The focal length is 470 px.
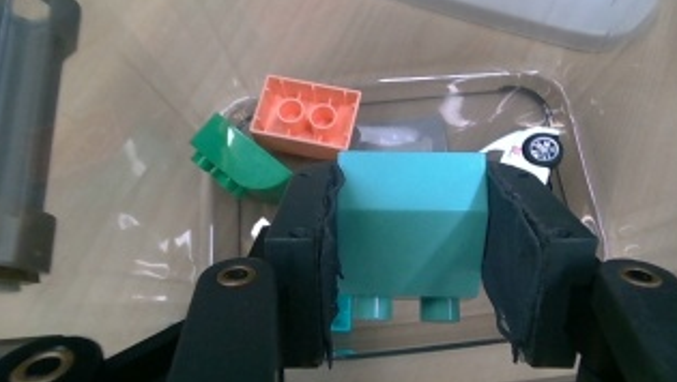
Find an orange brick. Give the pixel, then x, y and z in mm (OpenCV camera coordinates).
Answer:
(306,114), at (-15, -37, 229)

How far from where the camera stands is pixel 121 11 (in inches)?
7.01

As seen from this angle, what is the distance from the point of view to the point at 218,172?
0.216m

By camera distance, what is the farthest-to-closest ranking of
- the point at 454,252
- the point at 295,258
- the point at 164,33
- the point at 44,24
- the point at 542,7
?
the point at 164,33
the point at 542,7
the point at 44,24
the point at 454,252
the point at 295,258

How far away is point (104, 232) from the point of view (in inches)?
9.73

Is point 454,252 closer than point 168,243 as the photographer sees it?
Yes

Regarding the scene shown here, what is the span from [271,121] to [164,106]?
1.91 inches

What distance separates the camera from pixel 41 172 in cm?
13.4

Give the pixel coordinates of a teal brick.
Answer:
[411,222]

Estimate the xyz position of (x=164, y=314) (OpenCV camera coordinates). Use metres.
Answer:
(-0.083, 0.059, 0.232)

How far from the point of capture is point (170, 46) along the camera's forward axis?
0.911 feet

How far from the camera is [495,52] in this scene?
10.21 inches

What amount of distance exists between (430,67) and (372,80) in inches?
1.34

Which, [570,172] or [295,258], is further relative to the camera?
[570,172]

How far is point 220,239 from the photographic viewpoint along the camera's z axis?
240 mm

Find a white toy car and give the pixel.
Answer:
(527, 147)

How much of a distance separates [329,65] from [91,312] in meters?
0.176

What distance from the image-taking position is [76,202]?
253mm

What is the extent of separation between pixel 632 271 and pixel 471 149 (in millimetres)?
178

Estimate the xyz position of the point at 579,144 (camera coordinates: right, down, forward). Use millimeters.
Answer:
(129, -25, 239)
